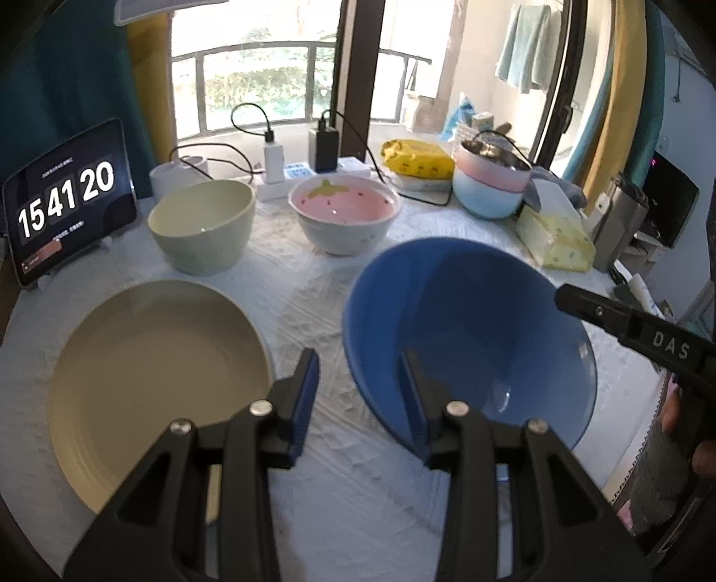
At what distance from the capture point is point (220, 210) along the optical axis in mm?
288

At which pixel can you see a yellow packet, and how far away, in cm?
(416, 157), 40.2 cm

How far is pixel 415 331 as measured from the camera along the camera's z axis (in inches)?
8.06

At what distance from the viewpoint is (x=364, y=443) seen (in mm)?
165

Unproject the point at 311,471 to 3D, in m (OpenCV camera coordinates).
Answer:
(-0.029, 0.118, 0.147)

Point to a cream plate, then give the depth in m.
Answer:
(152,376), 0.167 m

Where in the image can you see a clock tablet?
(67, 202)

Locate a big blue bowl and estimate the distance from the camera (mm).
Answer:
(475,331), 210 mm

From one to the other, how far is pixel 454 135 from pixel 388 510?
59.9cm

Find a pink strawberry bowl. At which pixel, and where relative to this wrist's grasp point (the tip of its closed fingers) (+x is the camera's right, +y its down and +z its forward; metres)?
(345, 215), offset (-0.014, -0.126, 0.204)

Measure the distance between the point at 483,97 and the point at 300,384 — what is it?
2.740 meters

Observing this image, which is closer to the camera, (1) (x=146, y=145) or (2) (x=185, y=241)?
(2) (x=185, y=241)

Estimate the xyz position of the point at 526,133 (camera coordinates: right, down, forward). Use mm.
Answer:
(1443, -1320, 1728)

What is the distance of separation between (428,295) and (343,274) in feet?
0.341

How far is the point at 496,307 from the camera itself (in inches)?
7.91

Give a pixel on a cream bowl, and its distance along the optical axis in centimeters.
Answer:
(202, 224), 28.7 centimeters

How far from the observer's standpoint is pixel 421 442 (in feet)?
0.241

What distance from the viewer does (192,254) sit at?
0.708ft

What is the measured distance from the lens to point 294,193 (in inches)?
11.16

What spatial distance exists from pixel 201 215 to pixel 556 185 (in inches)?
19.56

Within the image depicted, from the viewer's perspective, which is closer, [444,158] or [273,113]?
[444,158]

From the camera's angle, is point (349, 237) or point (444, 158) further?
point (444, 158)

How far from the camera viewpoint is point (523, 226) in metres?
0.354
